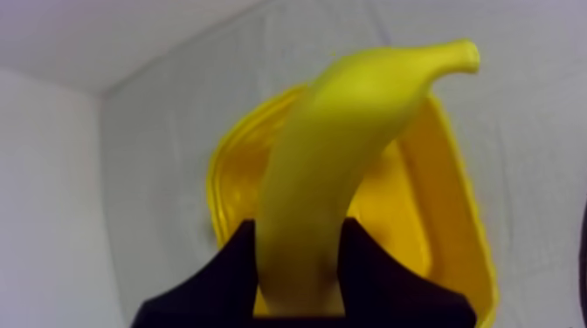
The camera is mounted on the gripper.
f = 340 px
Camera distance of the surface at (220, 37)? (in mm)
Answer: 428 mm.
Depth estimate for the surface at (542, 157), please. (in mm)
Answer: I'd estimate 264 mm.
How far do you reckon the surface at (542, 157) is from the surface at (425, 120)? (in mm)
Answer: Approximately 154 mm.
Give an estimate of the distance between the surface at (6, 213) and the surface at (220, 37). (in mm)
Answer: ~385 mm
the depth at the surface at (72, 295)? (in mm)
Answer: It's 392 mm away.
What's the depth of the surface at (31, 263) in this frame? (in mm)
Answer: 345 mm from the camera.
